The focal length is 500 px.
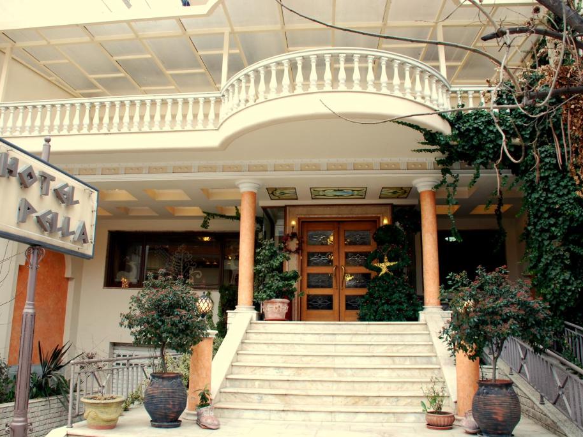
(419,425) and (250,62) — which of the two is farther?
(250,62)

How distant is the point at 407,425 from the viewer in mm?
6239

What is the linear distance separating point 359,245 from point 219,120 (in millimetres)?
4821

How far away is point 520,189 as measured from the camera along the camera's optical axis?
344 inches

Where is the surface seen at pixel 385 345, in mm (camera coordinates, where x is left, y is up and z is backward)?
(-1525, -2066, -8123)

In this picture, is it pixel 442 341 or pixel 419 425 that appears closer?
pixel 419 425

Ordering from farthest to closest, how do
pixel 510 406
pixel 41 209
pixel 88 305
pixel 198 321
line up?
pixel 88 305
pixel 198 321
pixel 510 406
pixel 41 209

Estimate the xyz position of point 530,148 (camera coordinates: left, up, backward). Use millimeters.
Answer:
(-4064, 1185, -8540)

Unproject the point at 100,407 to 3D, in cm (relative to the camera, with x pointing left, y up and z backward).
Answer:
(228, -226, -591)

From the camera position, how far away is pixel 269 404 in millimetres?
6797

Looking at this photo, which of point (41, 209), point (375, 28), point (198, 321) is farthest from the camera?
point (375, 28)

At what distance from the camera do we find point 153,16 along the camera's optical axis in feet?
31.0

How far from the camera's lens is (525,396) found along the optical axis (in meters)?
6.74

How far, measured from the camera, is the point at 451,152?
8.77 m

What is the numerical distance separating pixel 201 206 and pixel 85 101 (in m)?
3.81

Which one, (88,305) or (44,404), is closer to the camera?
(44,404)

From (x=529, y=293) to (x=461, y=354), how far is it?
114cm

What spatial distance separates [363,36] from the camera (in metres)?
10.6

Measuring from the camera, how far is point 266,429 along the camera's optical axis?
5.97 meters

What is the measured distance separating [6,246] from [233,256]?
17.5 ft

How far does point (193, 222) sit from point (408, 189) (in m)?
5.91

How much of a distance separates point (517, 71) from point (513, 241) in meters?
4.63

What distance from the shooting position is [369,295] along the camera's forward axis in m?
10.5
